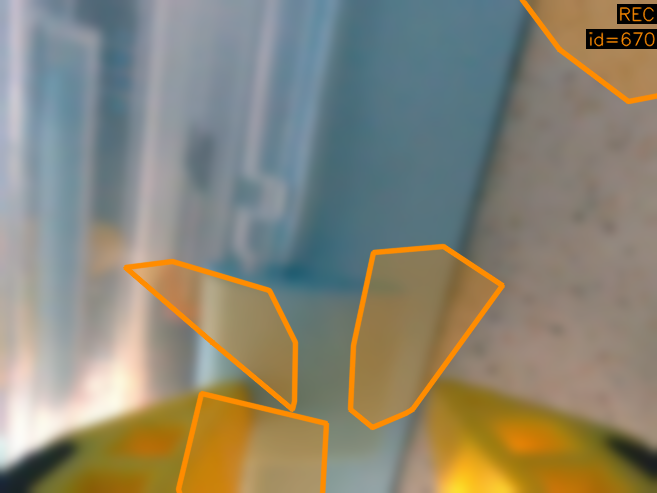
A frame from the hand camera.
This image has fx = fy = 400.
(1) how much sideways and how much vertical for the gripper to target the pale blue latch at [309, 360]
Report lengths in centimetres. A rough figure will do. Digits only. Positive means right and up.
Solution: (-1, 1)
